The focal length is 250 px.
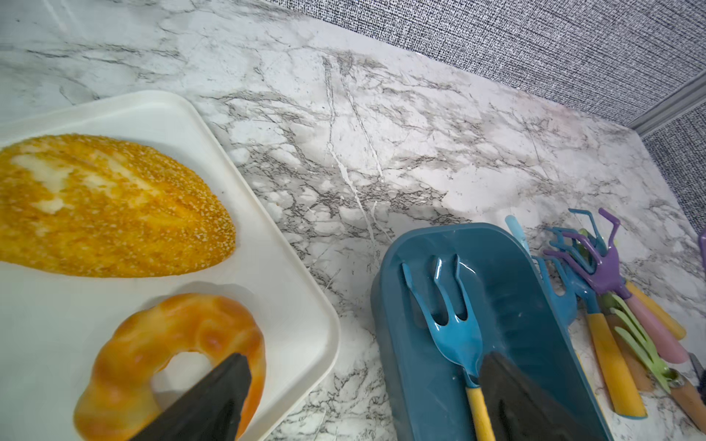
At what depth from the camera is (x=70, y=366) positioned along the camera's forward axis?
162mm

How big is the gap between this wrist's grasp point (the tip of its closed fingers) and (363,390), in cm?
14.1

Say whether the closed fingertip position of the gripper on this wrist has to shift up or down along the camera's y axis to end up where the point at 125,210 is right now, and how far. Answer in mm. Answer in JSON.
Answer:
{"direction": "up", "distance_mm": 59}

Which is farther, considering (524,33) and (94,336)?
(524,33)

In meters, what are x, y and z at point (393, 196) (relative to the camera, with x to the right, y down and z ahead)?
(0.040, -0.032, 0.298)

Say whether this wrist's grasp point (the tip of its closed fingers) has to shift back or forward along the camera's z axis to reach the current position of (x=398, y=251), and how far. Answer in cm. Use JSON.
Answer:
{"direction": "forward", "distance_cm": 11.3}

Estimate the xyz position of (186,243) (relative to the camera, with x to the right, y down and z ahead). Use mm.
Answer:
(-127, 12, 180)

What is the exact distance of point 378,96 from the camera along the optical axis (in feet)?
1.187

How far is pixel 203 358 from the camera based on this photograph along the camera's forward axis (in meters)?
0.182

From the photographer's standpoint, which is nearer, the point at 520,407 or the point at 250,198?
the point at 520,407

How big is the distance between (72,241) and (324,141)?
0.742ft

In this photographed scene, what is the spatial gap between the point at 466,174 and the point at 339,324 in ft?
0.872

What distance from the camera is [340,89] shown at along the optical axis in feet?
1.129

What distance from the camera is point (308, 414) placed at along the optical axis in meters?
0.192

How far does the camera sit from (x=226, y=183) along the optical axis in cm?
24.0

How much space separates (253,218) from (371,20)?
1.264ft

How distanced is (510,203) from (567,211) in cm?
11.4

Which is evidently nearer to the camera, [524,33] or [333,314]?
[333,314]

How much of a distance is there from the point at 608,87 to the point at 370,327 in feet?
2.289

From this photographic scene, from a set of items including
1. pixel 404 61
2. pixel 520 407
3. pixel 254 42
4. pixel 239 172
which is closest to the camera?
pixel 520 407

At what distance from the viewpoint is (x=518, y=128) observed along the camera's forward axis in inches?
17.32

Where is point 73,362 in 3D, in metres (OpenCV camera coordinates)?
(-0.190, 0.085, 0.163)

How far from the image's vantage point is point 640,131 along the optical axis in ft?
1.944

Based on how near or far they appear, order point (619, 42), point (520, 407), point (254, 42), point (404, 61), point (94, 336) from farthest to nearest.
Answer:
point (619, 42) > point (404, 61) > point (254, 42) > point (94, 336) > point (520, 407)

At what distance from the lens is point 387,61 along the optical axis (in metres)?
0.401

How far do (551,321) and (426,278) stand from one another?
110 millimetres

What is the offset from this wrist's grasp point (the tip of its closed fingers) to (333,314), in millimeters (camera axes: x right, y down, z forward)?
(-24, 22, 117)
